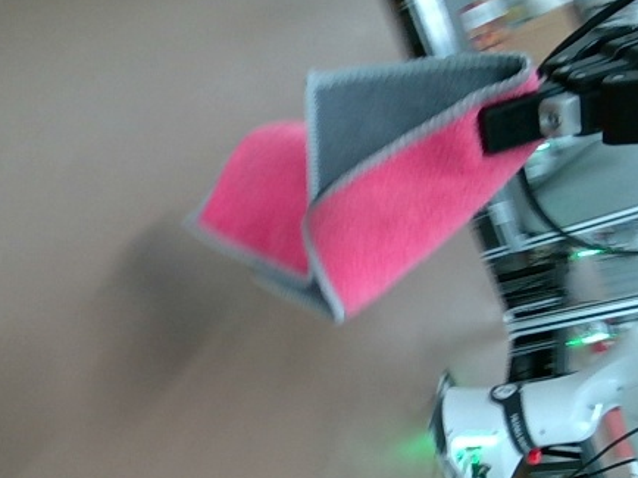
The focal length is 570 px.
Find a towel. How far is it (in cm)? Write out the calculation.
Location: (334, 200)
Edge pixels: (257, 276), (485, 54)
Size in the image = sqrt((485 - 257)^2 + (276 - 54)^2) = 318 px
Physical size: about 16.6 cm
Depth = focal length * physical size / size in the image = 570 * 16.6 / 318 = 29.8 cm
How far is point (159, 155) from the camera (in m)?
0.59
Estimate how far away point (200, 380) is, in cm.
57.1
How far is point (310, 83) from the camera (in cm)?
28.4
